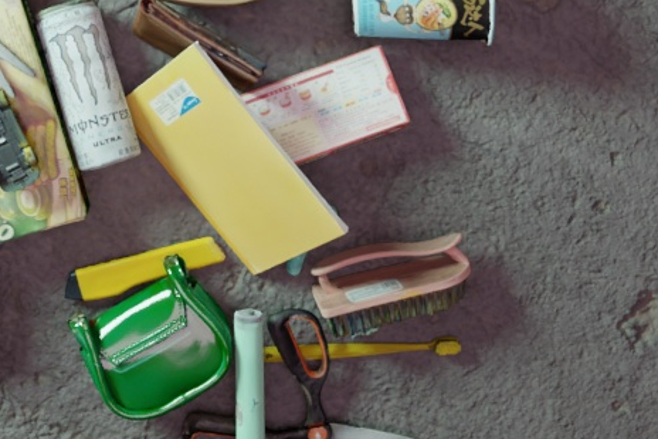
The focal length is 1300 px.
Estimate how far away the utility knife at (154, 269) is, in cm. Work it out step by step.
Opposite edges: (64, 291), (223, 250)
Actual span across the line of sight ~ 15.2 cm
Span in pixels = sqrt((223 - 64)**2 + (291 - 250)**2) = 164 px
Distance = focal length * actual span / span in pixels = 1300 * 15.2 / 164 = 120.5 cm
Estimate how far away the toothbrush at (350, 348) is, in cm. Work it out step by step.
Opposite edges: (264, 353), (460, 345)
Actual span across the line of sight ~ 18.4 cm
Span in pixels = sqrt((460 - 264)**2 + (353 - 345)**2) = 196 px
Distance = focal length * actual span / span in pixels = 1300 * 18.4 / 196 = 122.0 cm
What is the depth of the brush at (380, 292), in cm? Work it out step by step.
Opposite edges: (315, 307), (469, 260)
Actual span across the line of sight ~ 14.7 cm
Span in pixels = sqrt((469 - 315)**2 + (307 - 260)**2) = 161 px
Distance = focal length * actual span / span in pixels = 1300 * 14.7 / 161 = 118.7 cm
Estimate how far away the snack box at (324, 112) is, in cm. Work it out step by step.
Opposite edges: (261, 125), (393, 75)
Actual span across the line of sight ~ 12.8 cm
Span in pixels = sqrt((393 - 261)**2 + (125 - 75)**2) = 141 px
Distance = focal length * actual span / span in pixels = 1300 * 12.8 / 141 = 118.0 cm
